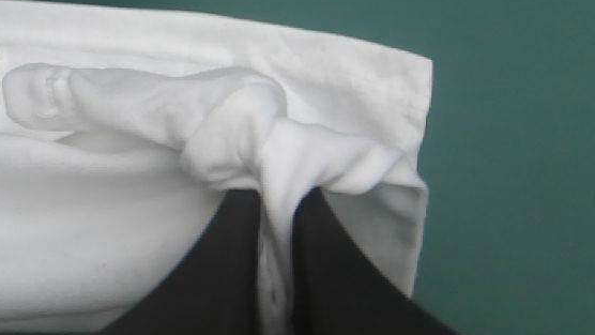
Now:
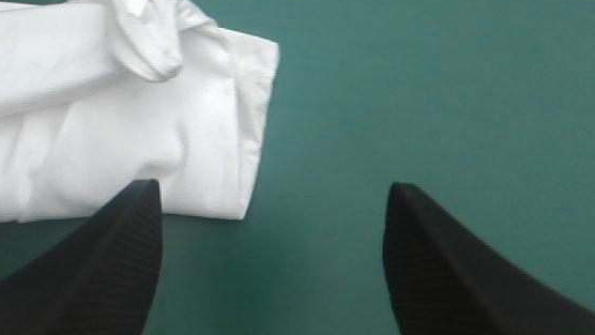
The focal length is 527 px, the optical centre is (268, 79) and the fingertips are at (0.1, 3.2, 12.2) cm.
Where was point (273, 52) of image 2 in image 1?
[426, 74]
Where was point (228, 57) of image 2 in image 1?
[363, 79]
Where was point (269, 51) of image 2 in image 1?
[420, 72]
